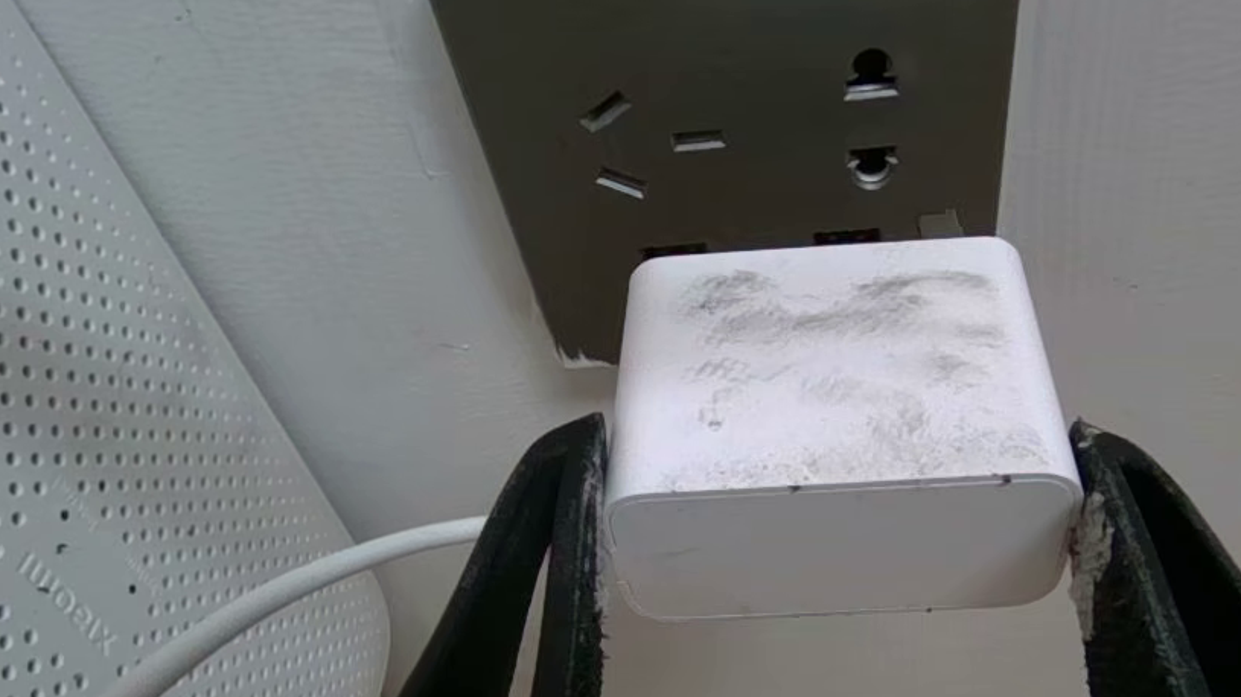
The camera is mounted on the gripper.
Query: To reach the white adapter, which vertical direction in the picture must the wall socket travel?
Result: down
Query: Is the white adapter narrow enough for a parallel gripper with a 3 centimetres stroke? True or false?
Result: false
